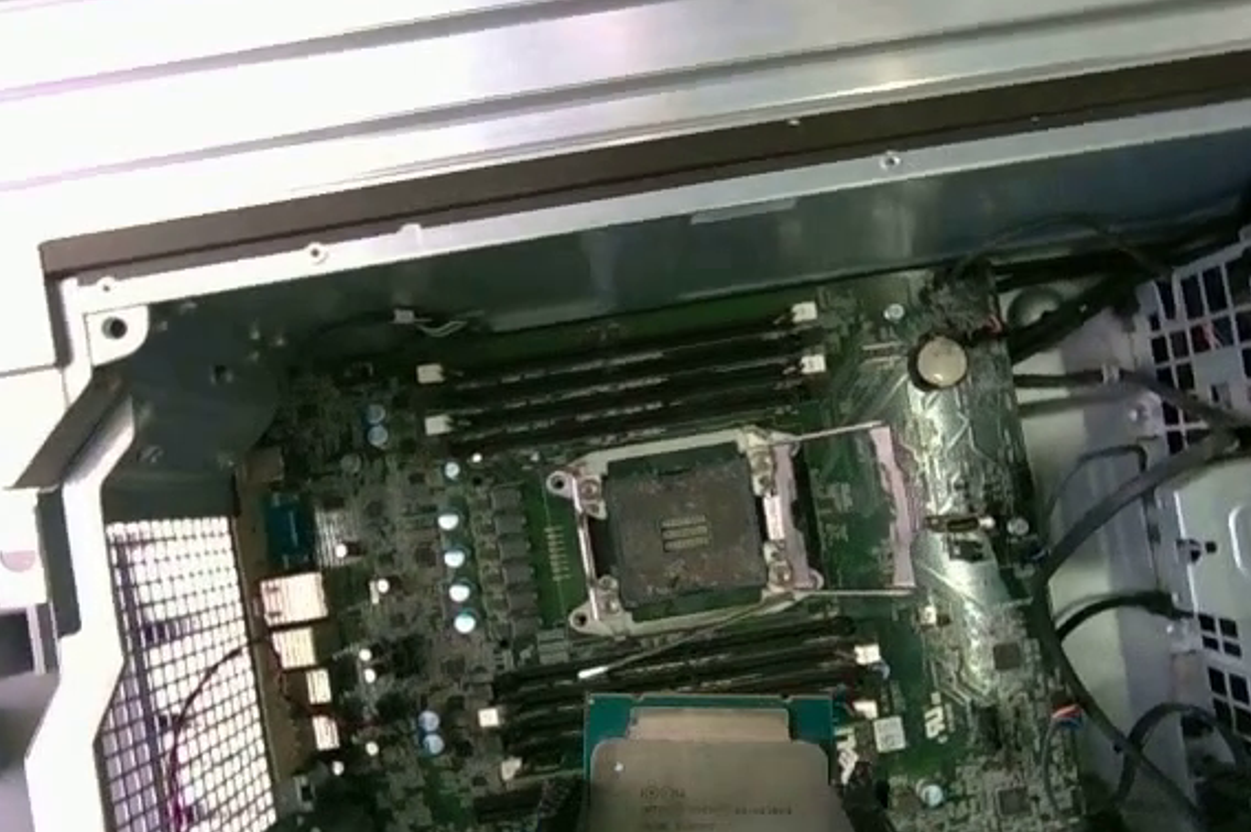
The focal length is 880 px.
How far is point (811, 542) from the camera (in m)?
0.355
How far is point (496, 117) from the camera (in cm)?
37.5
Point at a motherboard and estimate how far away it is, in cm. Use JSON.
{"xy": [756, 494], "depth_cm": 35.2}
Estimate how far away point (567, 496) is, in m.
0.352
